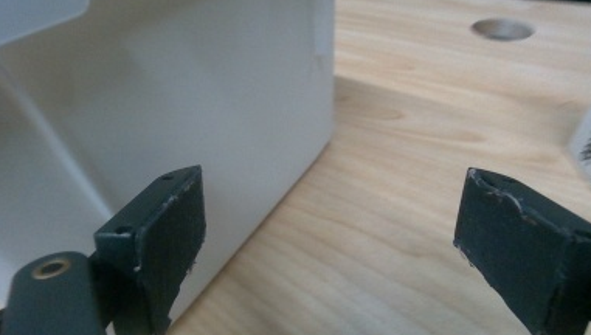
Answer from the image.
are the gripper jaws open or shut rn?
Open

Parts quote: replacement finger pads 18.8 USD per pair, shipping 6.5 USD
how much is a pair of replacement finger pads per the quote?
18.8 USD

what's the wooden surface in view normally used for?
It's a table or desk top, used for working at and putting things on.

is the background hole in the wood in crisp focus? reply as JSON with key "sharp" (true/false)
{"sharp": false}

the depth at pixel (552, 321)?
0.066 m

